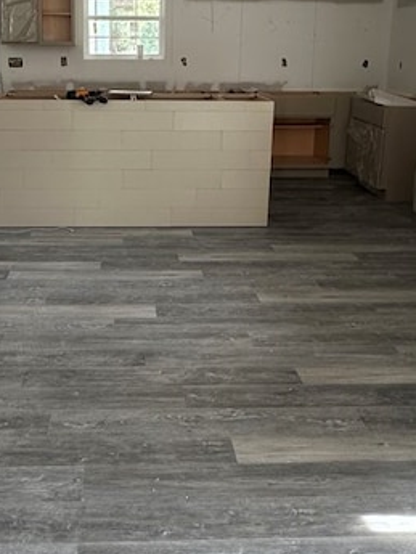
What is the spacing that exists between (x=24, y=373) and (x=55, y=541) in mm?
1020

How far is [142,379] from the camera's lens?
289 centimetres

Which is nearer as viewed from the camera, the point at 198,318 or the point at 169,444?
the point at 169,444

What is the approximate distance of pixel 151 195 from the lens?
499cm

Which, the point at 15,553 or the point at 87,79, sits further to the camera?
the point at 87,79

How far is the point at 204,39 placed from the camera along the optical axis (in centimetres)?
672

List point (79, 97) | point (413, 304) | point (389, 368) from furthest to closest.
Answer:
point (79, 97), point (413, 304), point (389, 368)

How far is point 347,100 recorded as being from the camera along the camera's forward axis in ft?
22.8

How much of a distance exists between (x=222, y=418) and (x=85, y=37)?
204 inches

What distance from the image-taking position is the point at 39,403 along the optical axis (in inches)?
105

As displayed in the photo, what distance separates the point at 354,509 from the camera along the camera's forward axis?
2.25m

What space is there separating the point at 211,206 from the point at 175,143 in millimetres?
584

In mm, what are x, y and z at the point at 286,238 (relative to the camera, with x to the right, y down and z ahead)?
(582, -318, 4956)

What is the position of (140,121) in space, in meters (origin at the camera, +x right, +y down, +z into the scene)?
(-0.52, -1.20, 4.75)

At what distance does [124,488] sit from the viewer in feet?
7.36

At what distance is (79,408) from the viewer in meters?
2.66

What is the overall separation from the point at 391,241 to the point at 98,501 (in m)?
3.45

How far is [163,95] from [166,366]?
9.30 feet

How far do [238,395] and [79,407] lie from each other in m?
0.67

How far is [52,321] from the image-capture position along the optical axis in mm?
3389

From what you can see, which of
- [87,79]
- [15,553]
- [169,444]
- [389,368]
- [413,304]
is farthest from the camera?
[87,79]

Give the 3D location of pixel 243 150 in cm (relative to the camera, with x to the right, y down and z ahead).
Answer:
(27, -101, 497)

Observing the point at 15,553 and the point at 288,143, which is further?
the point at 288,143
